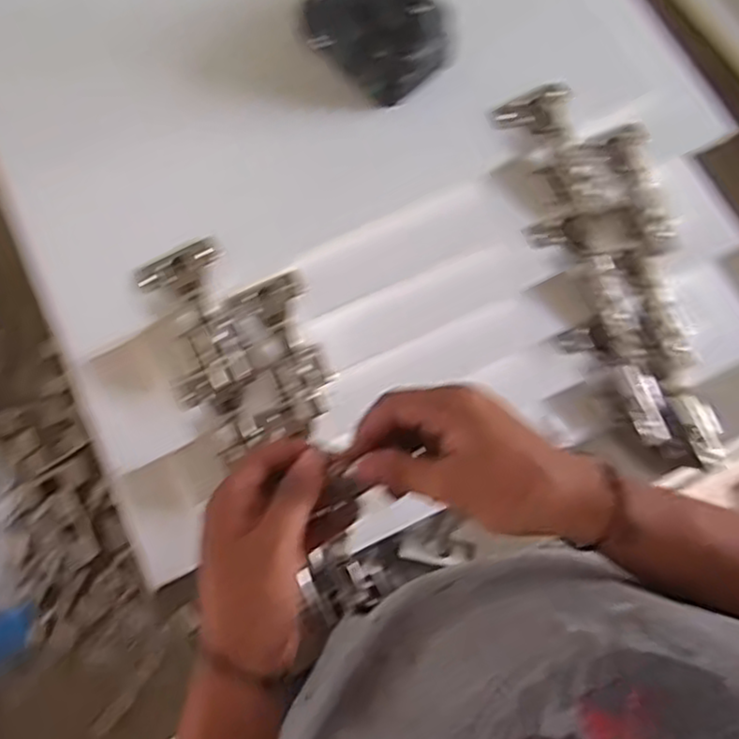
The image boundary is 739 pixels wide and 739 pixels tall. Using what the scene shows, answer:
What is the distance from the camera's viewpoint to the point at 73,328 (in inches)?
21.75

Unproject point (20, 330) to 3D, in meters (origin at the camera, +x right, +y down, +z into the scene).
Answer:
(-0.313, -0.035, 0.608)

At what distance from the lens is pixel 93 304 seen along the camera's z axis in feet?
1.860

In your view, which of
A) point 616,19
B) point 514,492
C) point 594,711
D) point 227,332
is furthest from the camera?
point 616,19

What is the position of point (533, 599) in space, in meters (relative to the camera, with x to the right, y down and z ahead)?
(0.076, 0.109, 0.378)

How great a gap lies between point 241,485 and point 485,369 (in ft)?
0.954

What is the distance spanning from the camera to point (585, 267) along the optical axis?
0.616 metres

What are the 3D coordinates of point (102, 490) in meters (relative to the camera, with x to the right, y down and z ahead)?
(-0.224, 0.099, 0.592)

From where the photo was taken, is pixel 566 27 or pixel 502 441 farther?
pixel 566 27

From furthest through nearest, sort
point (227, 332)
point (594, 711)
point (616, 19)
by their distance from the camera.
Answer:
point (616, 19), point (227, 332), point (594, 711)

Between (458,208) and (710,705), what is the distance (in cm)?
40.5

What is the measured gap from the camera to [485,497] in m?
0.395

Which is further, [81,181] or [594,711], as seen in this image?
[81,181]

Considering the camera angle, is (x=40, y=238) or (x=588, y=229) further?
(x=588, y=229)

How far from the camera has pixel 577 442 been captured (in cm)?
65.0

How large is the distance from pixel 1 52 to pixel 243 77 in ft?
0.663

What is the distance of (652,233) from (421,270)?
7.42 inches

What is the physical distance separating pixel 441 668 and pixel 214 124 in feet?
1.533

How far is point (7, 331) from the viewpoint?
60.2 cm

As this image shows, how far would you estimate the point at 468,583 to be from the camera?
42.3 centimetres

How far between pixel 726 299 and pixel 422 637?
444mm

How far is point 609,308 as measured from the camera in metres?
0.622

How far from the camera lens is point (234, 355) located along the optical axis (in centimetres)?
54.3
